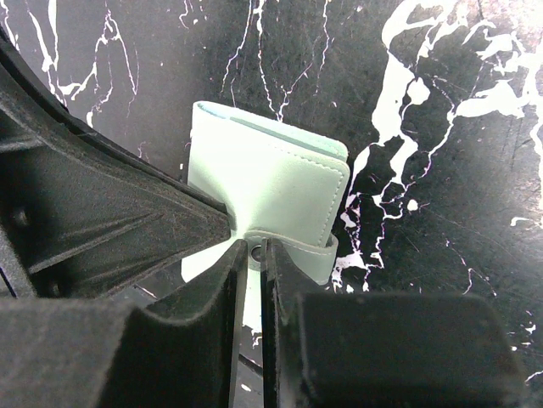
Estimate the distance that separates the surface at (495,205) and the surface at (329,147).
About 6.4 cm

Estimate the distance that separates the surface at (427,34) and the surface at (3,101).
About 12.9 cm

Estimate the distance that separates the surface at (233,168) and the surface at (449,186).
About 8.8 cm

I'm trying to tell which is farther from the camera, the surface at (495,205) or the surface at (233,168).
The surface at (233,168)

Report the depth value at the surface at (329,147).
About 13.7 cm

